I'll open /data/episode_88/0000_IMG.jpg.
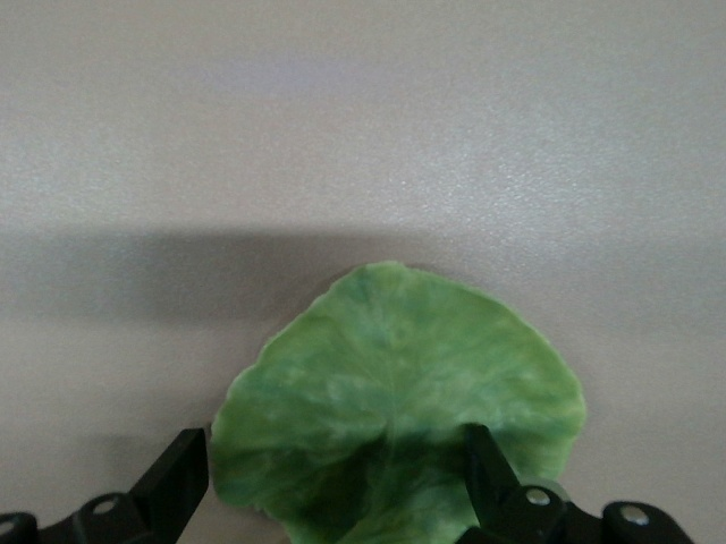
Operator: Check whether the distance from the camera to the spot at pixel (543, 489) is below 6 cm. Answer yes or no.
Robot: no
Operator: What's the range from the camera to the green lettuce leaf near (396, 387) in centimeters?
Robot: 13.1
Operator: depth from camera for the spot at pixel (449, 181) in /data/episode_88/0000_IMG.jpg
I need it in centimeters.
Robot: 13.6
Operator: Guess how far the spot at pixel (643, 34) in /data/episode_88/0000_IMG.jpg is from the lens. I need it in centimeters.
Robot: 13.0
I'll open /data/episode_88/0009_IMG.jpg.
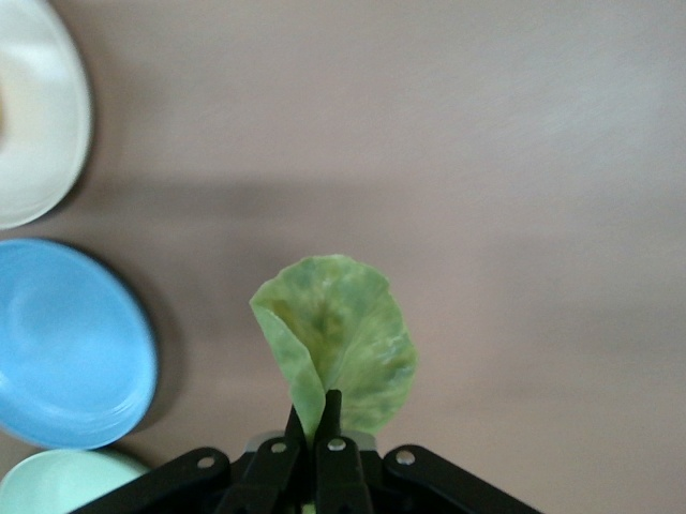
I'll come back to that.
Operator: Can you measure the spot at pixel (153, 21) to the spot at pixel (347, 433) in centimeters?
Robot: 31.0
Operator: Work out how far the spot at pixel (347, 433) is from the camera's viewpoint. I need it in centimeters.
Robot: 13.6
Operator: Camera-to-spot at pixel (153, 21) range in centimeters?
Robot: 29.5
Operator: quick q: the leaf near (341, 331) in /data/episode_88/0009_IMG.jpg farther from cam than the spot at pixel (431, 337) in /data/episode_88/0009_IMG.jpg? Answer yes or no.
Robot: no
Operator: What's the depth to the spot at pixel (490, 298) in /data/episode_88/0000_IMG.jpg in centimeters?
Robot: 13.0
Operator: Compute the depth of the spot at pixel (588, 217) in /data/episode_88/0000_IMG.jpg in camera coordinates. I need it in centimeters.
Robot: 13.6
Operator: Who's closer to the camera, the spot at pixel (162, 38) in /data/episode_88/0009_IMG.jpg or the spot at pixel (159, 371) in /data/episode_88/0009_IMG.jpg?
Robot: spot at pixel (162, 38) in /data/episode_88/0009_IMG.jpg
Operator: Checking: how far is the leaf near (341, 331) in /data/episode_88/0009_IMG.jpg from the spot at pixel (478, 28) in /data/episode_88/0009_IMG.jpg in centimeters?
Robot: 23.1
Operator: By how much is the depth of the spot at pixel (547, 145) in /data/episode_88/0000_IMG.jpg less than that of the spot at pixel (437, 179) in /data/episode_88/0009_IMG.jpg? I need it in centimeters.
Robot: 16.5
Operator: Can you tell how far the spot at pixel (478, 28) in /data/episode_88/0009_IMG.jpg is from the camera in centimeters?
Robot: 27.1
